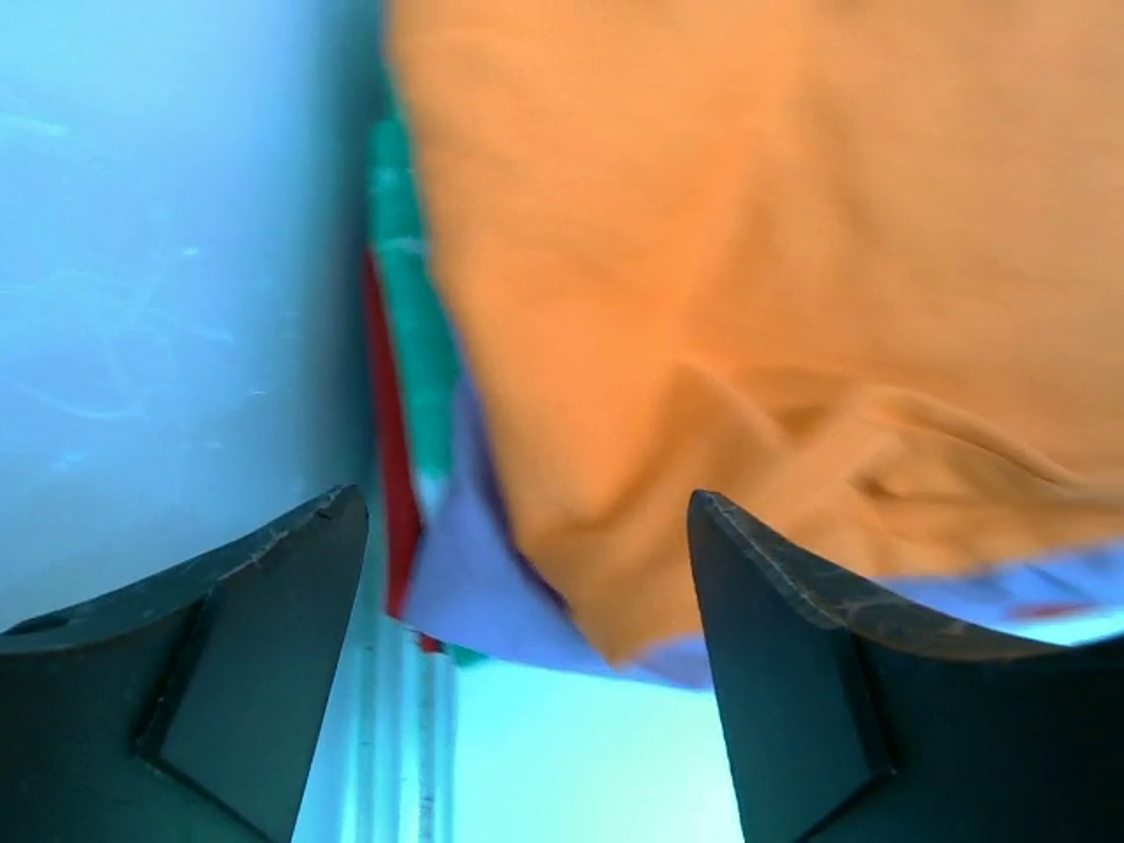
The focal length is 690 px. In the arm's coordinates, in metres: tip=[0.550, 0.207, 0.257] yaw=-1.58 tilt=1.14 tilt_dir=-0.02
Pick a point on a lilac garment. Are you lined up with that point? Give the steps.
Lilac garment: pixel (478, 598)
Spot straight below the gripper: (525, 540)
Offset right in the picture ≈ -0.016 m
Offset up in the picture ≈ -0.018 m
Picture right, in the arm's axes = (cos(yaw), sin(yaw)) = (cos(-1.58), sin(-1.58)) = (-0.009, -1.000)
Picture up, in the arm's axes = (-sin(yaw), cos(yaw)) = (1.000, -0.009)
Move = offset right × picture right + offset up × picture up = -0.016 × (-0.009, -1.000) + (-0.018) × (1.000, -0.009) = (-0.018, 0.016) m
Goal = tip + move = (0.550, 0.207) + (-0.018, 0.016) = (0.532, 0.223) m
Length of the move = √((-0.018)² + 0.016²) = 0.024 m
Lined up (within 0.02 m)? 0.024 ≥ 0.02, so no
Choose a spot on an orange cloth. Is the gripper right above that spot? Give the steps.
Orange cloth: pixel (782, 255)
Spot straight below the gripper: (525, 540)
Offset right in the picture ≈ 0.096 m
Offset up in the picture ≈ 0.109 m
Picture right, in the arm's axes = (cos(yaw), sin(yaw)) = (cos(-1.58), sin(-1.58)) = (-0.009, -1.000)
Picture up, in the arm's axes = (-sin(yaw), cos(yaw)) = (1.000, -0.009)
Move = offset right × picture right + offset up × picture up = 0.096 × (-0.009, -1.000) + 0.109 × (1.000, -0.009) = (0.108, -0.097) m
Goal = tip + move = (0.550, 0.207) + (0.108, -0.097) = (0.658, 0.110) m
Length of the move = √(0.108² + (-0.097)²) = 0.145 m
Lined up (within 0.02 m)? 0.145 ≥ 0.02, so no
